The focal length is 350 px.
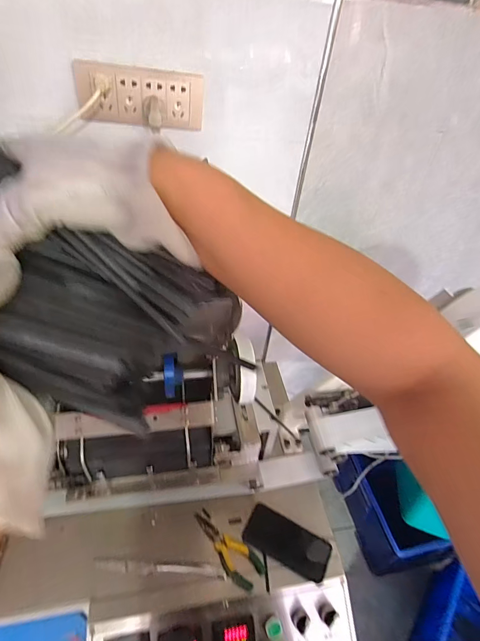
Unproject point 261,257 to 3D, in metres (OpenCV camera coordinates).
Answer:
(0.012, -0.035, 0.194)

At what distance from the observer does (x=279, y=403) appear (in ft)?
2.866

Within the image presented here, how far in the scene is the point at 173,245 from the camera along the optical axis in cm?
19.8

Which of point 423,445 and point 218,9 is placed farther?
point 218,9

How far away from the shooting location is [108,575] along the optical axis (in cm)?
61.6

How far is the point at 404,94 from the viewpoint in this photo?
0.733 m

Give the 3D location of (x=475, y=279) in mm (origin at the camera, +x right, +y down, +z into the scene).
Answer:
(713, -123, 1072)

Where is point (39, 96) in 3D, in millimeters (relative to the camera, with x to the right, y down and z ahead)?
(-315, -352, 558)

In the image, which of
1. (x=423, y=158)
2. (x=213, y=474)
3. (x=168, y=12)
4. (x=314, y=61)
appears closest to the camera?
(x=168, y=12)

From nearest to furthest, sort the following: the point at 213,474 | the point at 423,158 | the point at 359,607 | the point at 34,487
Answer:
the point at 34,487 < the point at 213,474 < the point at 423,158 < the point at 359,607

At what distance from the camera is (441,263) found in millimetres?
1033

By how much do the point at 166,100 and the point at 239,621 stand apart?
34.24 inches

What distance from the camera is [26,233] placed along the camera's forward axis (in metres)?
0.175

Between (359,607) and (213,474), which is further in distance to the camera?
(359,607)

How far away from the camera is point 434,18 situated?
644 millimetres

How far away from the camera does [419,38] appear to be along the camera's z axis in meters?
0.661

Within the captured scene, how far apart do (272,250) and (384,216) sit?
0.842m

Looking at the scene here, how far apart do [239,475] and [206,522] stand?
105 mm

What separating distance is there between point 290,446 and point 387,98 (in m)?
0.777

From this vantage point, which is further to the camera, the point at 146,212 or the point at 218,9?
the point at 218,9

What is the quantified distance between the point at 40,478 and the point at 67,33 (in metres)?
0.622

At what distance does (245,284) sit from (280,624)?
68.2 centimetres

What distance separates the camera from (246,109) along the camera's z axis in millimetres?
612
